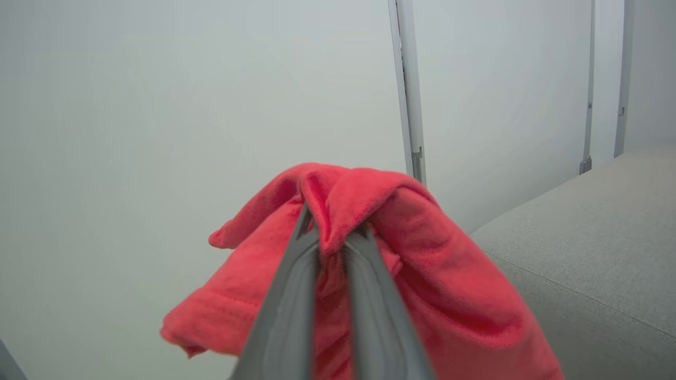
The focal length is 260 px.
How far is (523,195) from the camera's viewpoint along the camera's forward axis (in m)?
1.08

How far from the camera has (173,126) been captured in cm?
48.9

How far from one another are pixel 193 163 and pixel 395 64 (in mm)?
556

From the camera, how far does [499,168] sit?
3.179ft

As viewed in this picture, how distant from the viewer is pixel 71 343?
46.9 cm

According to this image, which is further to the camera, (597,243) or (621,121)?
(621,121)

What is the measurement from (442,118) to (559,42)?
70.8cm

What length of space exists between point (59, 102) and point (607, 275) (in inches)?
36.24

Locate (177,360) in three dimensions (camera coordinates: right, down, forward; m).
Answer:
(-0.369, 0.410, 0.568)

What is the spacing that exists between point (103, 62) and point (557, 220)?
91.1cm

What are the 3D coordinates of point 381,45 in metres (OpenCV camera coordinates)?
(0.111, -0.355, 0.657)

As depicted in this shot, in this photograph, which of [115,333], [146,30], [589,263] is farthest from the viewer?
[115,333]

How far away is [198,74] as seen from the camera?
492 mm

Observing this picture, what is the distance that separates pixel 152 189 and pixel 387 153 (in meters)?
0.56

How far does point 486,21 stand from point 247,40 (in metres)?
0.75

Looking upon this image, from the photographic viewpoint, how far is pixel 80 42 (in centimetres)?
40.4

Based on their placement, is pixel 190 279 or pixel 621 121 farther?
pixel 621 121

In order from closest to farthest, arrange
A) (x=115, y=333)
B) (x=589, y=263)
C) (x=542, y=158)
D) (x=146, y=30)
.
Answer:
1. (x=589, y=263)
2. (x=146, y=30)
3. (x=115, y=333)
4. (x=542, y=158)

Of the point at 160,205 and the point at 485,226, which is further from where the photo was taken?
the point at 485,226

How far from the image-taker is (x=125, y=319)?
50.8cm

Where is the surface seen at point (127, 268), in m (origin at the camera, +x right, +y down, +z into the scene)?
(-0.419, 0.172, 0.494)

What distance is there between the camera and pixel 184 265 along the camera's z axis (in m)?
0.54

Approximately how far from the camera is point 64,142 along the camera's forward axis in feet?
1.37
